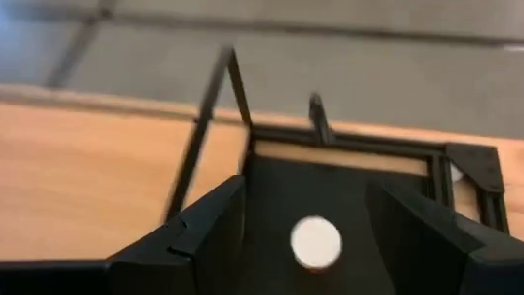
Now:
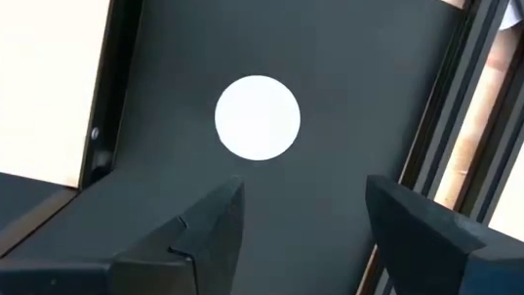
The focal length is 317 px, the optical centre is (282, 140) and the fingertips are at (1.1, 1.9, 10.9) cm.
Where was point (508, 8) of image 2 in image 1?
[452, 169]
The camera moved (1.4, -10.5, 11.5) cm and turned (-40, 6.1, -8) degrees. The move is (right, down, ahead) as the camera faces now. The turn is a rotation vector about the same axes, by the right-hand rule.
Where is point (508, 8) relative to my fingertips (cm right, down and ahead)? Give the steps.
Same point in image 1: (452, 169)
Lens distortion: small
Without the rotation = (452, 169) rotated by (40, -6.1, 8) degrees = (446, -47)
Parallax in x = 446 - 508 = -62 px
Pixels from centre = 446 - 282 = 164 px
Depth = (focal length * move right - pixels from centre * move ahead) / parallax = (317 * 1.4 - 164 * 11.5) / (-62) = (443.8 - 1886) / (-62) = -1442.2 / (-62) = 23.3 cm
Right of the camera ~ 16.8 cm
Down from the camera ~ -9.9 cm
From the fingertips = (right, down, depth) - fingertips = (16.8, -9.9, 23.3) - (1.1, 1.9, 10.9) = (15.7, -11.8, 12.4) cm
Is that point where the fingertips would close? no
